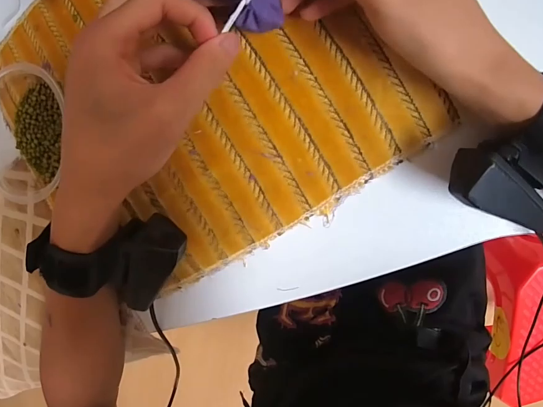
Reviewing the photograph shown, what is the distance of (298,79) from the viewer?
22.1cm

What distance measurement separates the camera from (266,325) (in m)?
0.467

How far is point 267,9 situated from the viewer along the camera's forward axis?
18.2cm

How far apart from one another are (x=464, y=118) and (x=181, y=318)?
245 mm

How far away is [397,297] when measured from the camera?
406 millimetres

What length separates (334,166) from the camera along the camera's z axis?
0.230m

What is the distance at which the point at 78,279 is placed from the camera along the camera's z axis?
198 millimetres

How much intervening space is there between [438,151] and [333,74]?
7.9 cm

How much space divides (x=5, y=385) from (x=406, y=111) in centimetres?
53.2

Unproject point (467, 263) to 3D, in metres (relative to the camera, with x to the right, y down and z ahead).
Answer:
(0.223, 0.065, 0.388)

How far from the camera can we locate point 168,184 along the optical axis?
250mm

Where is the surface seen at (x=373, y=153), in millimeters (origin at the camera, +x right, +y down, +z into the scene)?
(62, -30, 224)

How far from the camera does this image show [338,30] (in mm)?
210

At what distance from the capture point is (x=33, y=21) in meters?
0.235

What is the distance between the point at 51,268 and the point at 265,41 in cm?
18.7

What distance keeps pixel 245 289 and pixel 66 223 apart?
13.0 centimetres

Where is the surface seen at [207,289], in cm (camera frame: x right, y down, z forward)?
(-4.5, 6.2, 26.6)
